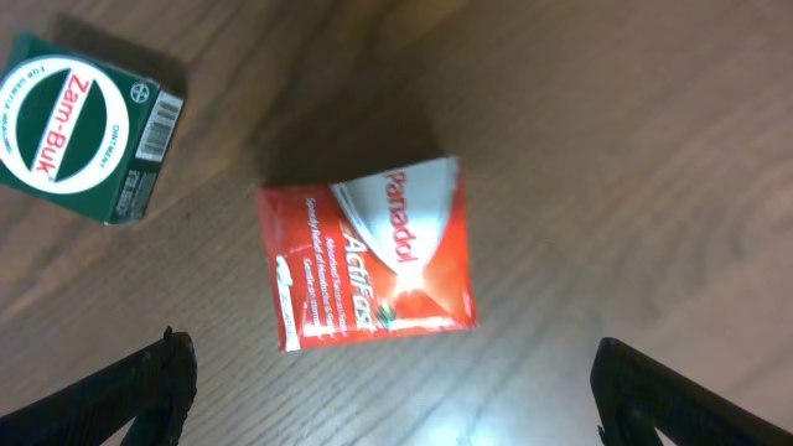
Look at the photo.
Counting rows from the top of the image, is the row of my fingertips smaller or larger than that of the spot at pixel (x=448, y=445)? smaller
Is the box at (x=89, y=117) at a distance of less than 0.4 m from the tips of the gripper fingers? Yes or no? yes
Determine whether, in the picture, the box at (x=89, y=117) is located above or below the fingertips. above
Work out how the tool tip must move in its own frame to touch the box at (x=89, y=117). left 0.125 m; up 0.042 m; forward 0.094 m
